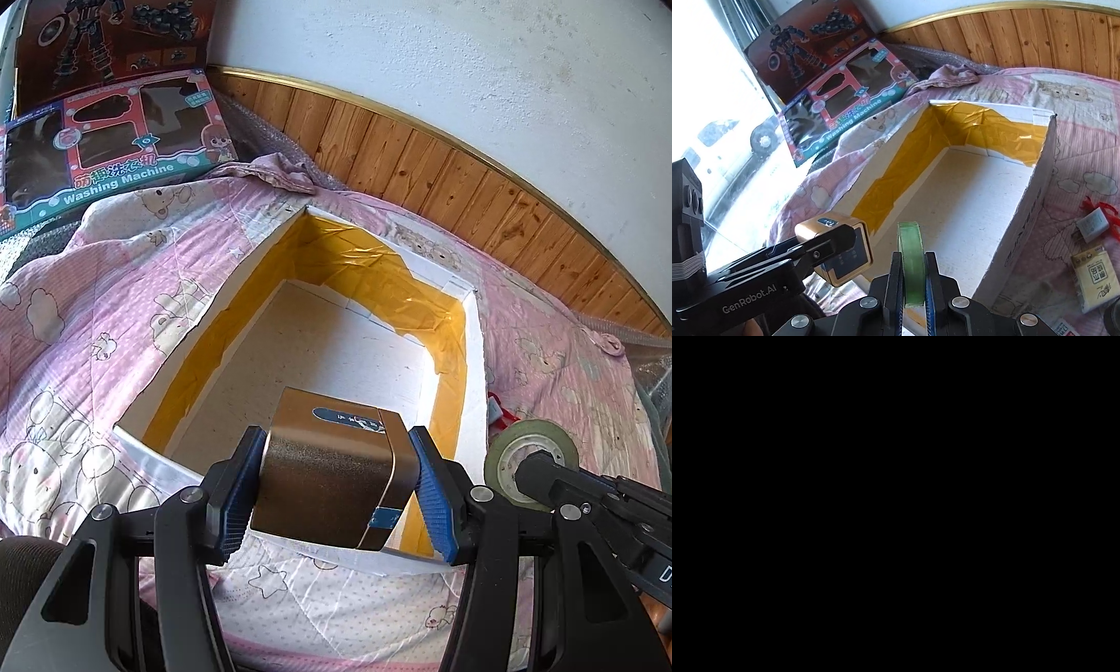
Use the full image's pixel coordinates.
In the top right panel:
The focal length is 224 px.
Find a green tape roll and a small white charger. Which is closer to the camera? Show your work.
Green tape roll: at (910, 262), depth ≈ 10.6 cm
Small white charger: at (1093, 225), depth ≈ 21.9 cm
Compare the depths: 10.6 < 21.9
Closer to the camera: green tape roll
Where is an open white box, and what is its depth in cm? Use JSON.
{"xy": [1026, 215], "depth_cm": 21.4}
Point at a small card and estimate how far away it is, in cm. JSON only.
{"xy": [1065, 334], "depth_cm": 18.0}
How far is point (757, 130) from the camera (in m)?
3.519
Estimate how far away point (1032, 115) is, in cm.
26.4
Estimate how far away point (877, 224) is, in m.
0.378
